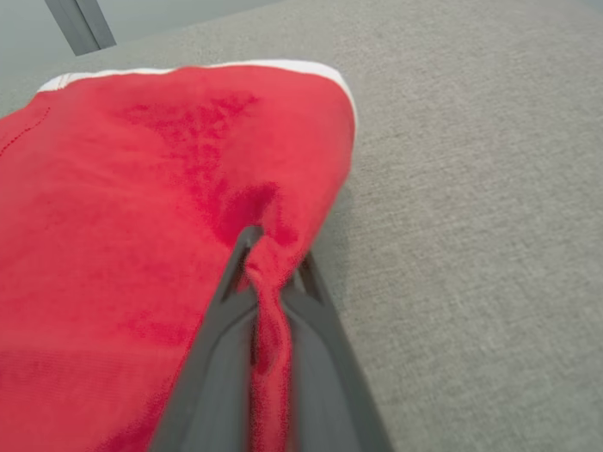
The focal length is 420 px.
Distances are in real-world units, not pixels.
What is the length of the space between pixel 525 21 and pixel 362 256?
206 mm

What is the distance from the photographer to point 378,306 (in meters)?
0.146

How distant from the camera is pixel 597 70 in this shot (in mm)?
219

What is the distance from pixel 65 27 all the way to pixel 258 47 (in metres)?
0.450

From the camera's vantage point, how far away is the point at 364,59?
0.246m

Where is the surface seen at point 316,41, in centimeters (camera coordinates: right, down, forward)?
(0.9, -11.9, 26.9)

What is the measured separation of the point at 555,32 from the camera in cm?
24.9

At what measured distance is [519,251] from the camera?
15.4cm

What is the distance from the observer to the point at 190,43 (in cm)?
30.0

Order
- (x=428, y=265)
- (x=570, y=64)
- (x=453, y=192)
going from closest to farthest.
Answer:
(x=428, y=265) < (x=453, y=192) < (x=570, y=64)

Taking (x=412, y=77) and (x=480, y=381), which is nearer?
(x=480, y=381)

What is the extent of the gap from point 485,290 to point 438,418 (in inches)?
1.82

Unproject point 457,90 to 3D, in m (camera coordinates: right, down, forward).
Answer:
(0.079, -0.069, 0.217)

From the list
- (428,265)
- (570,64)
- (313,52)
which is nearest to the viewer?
(428,265)

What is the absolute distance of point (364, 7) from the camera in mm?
301

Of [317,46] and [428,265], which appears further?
[317,46]

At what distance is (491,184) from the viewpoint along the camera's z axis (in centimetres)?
17.5

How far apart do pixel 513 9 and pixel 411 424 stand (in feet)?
0.885

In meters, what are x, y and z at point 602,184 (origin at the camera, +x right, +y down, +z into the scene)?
(0.118, -0.016, 0.169)

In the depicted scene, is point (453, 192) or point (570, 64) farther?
point (570, 64)

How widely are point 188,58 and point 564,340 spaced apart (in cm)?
26.4

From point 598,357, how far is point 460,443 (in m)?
0.050

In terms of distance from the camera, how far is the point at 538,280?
14.6cm
